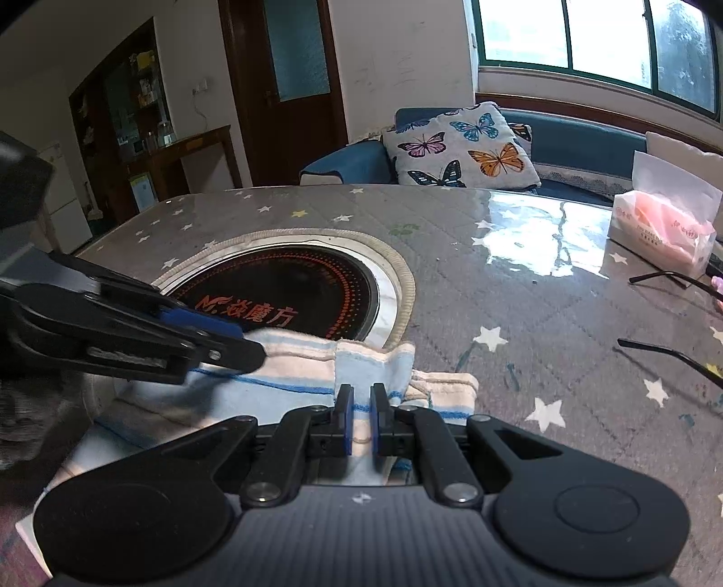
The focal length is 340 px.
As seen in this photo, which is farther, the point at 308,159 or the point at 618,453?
the point at 308,159

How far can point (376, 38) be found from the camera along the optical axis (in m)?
1.438

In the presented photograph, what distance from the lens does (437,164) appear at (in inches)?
50.77

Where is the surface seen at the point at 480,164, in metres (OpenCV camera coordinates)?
(0.497, -0.619, 1.244)

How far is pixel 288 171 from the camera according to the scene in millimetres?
2375

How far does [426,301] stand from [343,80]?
6.536 ft

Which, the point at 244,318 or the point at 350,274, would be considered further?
the point at 350,274

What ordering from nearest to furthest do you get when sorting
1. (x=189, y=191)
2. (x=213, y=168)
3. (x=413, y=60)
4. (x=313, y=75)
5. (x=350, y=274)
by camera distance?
(x=350, y=274)
(x=413, y=60)
(x=313, y=75)
(x=213, y=168)
(x=189, y=191)

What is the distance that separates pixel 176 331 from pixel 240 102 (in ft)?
8.267

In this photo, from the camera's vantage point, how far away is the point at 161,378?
128 millimetres

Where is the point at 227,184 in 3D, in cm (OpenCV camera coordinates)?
(-109.3, -105.9, 246.3)

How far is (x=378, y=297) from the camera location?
269 mm

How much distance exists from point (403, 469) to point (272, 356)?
10.2 cm

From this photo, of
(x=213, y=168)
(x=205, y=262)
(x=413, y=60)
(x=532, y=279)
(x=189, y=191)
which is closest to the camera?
(x=532, y=279)

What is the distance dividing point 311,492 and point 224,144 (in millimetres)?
2720

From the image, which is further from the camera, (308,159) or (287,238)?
(308,159)

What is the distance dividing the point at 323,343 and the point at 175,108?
3.065 meters

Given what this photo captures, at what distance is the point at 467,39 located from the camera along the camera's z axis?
4.218 ft

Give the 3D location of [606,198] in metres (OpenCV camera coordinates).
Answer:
(1.222, -0.571, 1.274)

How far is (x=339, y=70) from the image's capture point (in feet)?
5.362

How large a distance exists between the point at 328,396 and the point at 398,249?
20.4 cm

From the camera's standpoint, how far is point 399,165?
1380 millimetres

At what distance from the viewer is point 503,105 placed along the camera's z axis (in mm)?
1613
